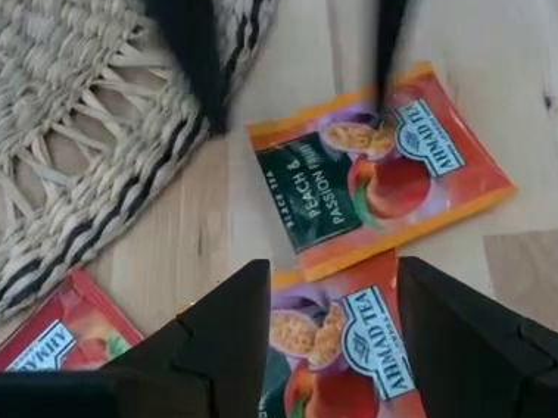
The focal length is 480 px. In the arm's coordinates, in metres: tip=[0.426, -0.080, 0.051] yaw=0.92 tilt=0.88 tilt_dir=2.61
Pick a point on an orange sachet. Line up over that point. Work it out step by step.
Orange sachet: at (336, 356)
Going straight down, the gripper lands at: (346, 333)
Gap right in the picture ≈ -0.004 m
Gap up in the picture ≈ -0.007 m
Picture right, in the arm's axes = (cos(yaw), sin(yaw)) = (cos(0.92), sin(0.92)) = (0.606, 0.796)
Picture up, in the arm's axes = (-sin(yaw), cos(yaw)) = (-0.796, 0.606)
Move = gap right × picture right + gap up × picture up = -0.004 × (0.606, 0.796) + (-0.007) × (-0.796, 0.606) = (0.003, -0.007) m
Target = tip + move = (0.426, -0.080) + (0.003, -0.007) = (0.429, -0.087) m
Length of the move = √(0.003² + (-0.007)²) = 0.008 m
Already lined up (within 0.02 m)? 0.008 < 0.02, so yes
